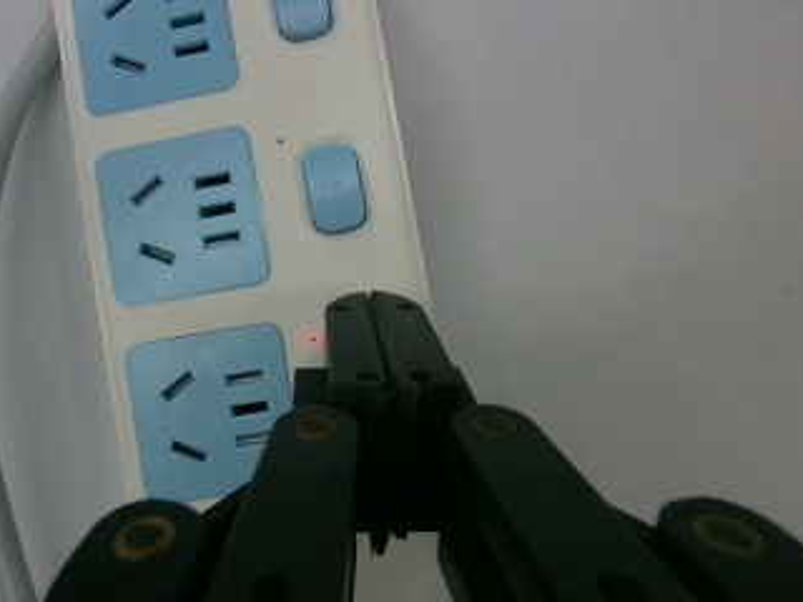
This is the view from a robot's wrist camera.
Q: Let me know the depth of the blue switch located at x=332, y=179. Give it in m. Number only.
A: 0.113
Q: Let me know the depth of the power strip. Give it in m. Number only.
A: 0.115
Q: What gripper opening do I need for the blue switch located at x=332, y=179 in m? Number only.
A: 0.011
